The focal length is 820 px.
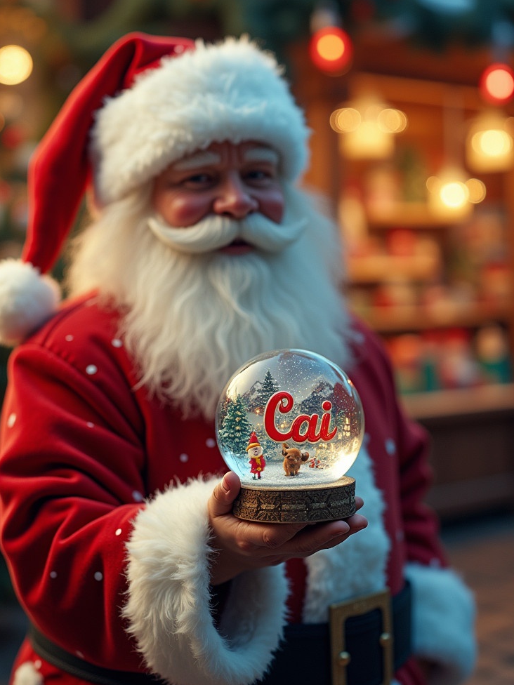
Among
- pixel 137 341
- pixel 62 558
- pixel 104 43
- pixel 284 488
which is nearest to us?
pixel 284 488

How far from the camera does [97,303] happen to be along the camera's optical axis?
167 cm

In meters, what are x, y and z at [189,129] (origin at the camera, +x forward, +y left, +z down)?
(1.62, 0.13, -0.42)

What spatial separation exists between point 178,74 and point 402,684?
4.33 ft

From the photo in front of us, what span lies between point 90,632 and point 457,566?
11.7 feet

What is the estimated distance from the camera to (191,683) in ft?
4.22

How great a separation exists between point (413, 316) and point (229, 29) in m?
2.21

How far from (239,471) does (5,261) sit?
0.90 meters

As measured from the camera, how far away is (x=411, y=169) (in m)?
5.70

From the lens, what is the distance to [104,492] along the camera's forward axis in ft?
4.60

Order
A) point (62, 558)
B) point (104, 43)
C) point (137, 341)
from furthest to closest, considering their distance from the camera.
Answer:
point (104, 43) → point (137, 341) → point (62, 558)

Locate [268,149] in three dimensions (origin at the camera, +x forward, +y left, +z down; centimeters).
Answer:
(171, -2, -40)

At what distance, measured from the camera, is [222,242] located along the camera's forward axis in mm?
1612

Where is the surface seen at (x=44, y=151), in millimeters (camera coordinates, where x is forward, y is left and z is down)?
(1808, 467, -421)

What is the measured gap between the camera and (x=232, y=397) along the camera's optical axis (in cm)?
118

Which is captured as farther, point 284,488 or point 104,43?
point 104,43

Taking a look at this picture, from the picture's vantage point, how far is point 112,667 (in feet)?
4.46

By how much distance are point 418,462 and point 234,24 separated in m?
3.26

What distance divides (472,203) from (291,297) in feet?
15.1

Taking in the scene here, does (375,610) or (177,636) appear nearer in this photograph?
(177,636)

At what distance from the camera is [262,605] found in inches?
53.0

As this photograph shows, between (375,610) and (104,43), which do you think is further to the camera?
(104,43)

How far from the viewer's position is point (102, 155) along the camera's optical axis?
1777 mm
